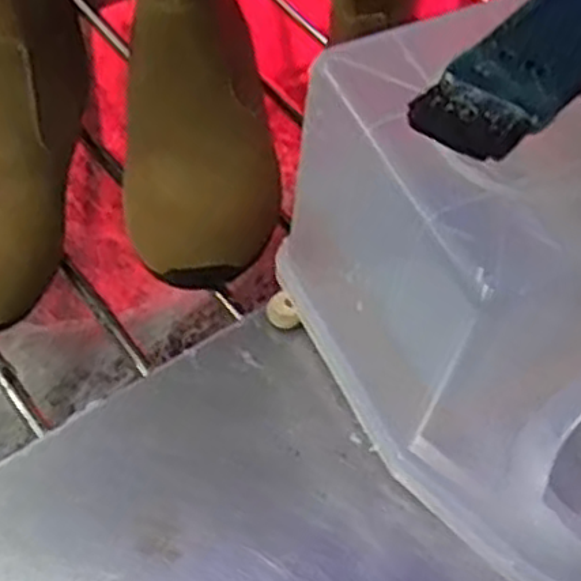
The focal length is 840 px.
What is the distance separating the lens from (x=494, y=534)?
0.402m

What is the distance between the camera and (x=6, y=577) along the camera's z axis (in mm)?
404

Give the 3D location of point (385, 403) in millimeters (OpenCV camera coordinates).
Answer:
(49, 58, 424)

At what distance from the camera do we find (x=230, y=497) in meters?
0.433

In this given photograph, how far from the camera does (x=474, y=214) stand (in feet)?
1.083

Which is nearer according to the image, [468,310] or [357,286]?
[468,310]

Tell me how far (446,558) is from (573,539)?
0.078 m

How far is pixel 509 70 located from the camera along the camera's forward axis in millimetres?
290

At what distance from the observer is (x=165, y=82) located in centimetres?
52.7

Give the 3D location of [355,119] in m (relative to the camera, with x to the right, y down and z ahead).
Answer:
(0.028, -0.070, 0.362)

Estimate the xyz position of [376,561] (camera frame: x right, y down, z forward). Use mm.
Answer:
(44, 139, 415)

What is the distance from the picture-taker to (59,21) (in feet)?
1.852

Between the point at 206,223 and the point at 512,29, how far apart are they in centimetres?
26.1

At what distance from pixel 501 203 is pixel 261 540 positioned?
8.16 inches

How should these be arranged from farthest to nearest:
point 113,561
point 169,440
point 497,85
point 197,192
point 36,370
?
point 36,370 → point 197,192 → point 169,440 → point 113,561 → point 497,85

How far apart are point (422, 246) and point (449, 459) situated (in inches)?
4.47

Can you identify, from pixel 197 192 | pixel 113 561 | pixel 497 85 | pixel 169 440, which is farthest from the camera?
pixel 197 192

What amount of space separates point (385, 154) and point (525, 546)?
0.645 ft

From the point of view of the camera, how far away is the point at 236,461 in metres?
0.445

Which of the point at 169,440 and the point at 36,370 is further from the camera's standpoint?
the point at 36,370

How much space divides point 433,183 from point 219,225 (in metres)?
0.203

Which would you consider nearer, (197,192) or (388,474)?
(388,474)

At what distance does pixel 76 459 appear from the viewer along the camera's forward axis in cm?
44.1
